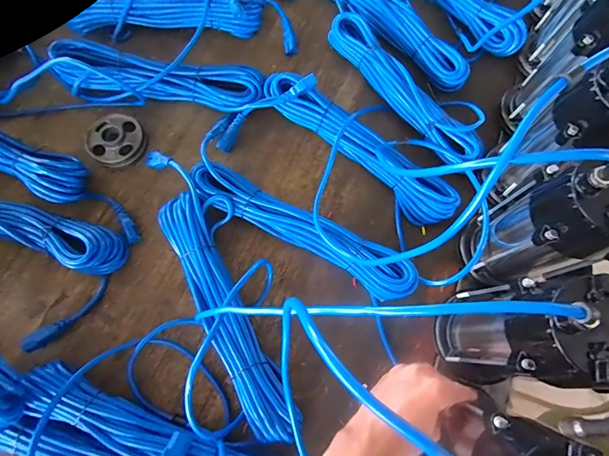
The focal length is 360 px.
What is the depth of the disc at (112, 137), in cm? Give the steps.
Edges: (85, 141), (147, 141)
Physical size ≈ 9.9 cm
Apparent size = 147 − 85 = 62 px
Depth = focal length × physical size / apparent size = 360 × 9.9 / 62 = 57.5 cm
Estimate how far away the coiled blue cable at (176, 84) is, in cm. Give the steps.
Edges: (47, 52), (263, 82)
Physical size ≈ 36.3 cm
Apparent size = √((263 − 47)² + (82 − 52)²) = 218 px
Depth = focal length × physical size / apparent size = 360 × 36.3 / 218 = 59.9 cm
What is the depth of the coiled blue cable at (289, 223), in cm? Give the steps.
Edges: (197, 165), (413, 292)
Physical size ≈ 36.0 cm
Apparent size = √((413 − 197)² + (292 − 165)²) = 251 px
Depth = focal length × physical size / apparent size = 360 × 36.0 / 251 = 51.6 cm
